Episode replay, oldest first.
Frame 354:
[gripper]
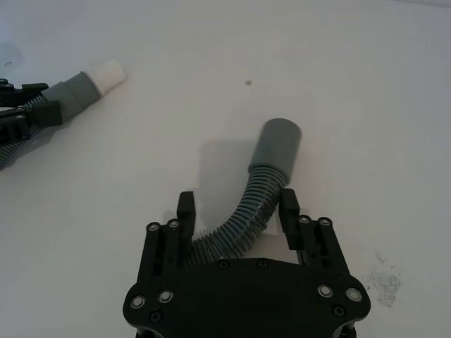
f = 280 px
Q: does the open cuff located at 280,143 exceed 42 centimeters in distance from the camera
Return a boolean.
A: false
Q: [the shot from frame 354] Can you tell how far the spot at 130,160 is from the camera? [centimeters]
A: 19.5 centimeters
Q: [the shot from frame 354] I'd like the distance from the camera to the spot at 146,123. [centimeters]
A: 21.1 centimeters
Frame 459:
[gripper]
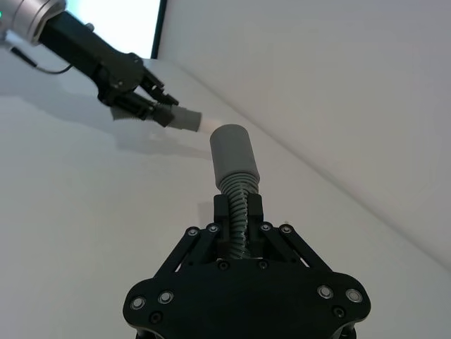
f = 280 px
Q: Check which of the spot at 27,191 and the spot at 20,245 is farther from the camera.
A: the spot at 27,191
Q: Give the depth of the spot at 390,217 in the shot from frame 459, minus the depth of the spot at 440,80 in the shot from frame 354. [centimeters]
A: 29.7 centimeters
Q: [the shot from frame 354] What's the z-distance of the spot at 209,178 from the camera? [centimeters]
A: 18.3 centimeters
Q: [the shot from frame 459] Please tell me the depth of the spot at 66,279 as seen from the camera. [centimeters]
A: 23.6 centimeters
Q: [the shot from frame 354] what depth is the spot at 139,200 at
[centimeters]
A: 18.1 centimeters
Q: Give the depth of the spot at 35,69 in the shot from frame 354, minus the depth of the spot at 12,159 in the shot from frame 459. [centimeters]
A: -7.7 centimeters
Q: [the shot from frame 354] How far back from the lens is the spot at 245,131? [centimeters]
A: 19.8 centimeters
